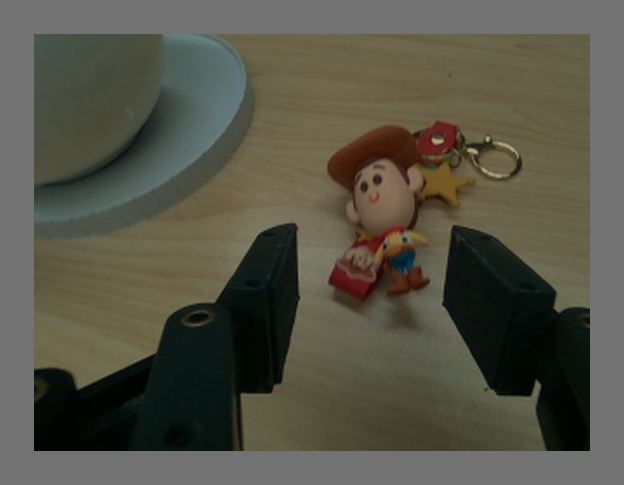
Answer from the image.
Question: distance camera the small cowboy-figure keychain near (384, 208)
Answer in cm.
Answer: Its depth is about 14.7 centimeters.

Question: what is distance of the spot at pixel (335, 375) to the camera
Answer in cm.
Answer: 14.2 centimeters or so.

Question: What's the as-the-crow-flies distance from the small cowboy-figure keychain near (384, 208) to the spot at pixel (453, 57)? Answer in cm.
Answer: About 14.7 centimeters apart.

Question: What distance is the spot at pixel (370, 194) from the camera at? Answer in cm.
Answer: Looks like 15.1 centimeters.

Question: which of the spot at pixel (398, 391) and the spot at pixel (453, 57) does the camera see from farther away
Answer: The spot at pixel (453, 57) is deeper.

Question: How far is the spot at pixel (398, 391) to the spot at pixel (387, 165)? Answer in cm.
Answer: 8.9 centimeters or so.

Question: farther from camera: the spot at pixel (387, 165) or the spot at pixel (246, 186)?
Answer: The spot at pixel (246, 186) is further away.

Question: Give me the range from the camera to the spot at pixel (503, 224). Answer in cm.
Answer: That's 16.4 centimeters.

